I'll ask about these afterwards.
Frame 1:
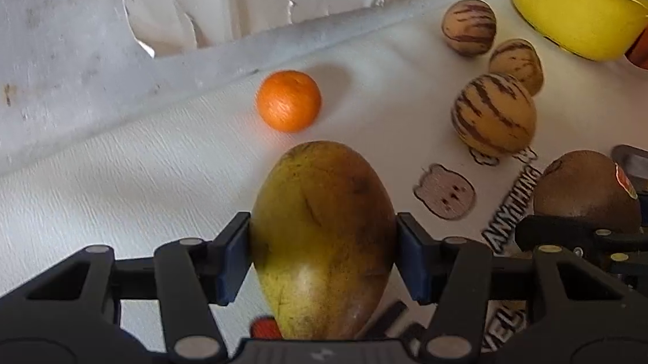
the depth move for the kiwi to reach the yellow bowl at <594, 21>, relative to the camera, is farther
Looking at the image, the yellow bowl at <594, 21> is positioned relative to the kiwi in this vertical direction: up.
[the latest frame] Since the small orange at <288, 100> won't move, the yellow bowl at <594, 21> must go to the left in the image to meet it.
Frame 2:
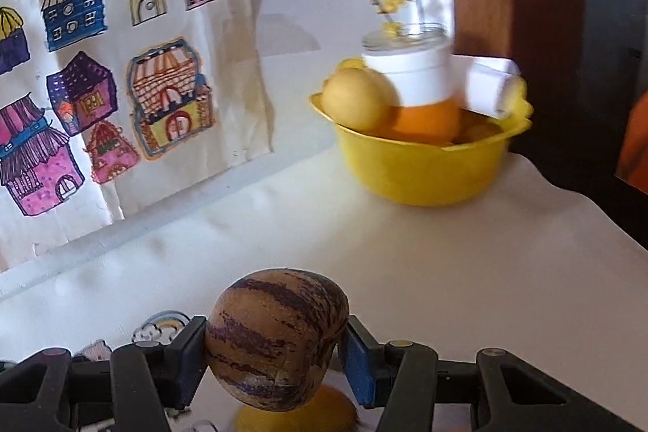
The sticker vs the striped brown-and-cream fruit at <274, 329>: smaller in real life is the striped brown-and-cream fruit.
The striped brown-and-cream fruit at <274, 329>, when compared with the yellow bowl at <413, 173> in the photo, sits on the left.
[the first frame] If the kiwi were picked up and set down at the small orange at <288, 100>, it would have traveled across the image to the left.
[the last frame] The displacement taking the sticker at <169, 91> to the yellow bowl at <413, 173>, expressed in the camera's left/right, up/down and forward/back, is 8.5 inches right, 3.1 inches down and 0.9 inches back.
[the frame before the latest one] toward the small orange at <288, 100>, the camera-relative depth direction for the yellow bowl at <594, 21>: closer
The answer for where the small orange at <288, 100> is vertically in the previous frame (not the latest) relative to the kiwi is up.
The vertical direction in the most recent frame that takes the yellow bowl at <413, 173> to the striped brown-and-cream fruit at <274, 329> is down.
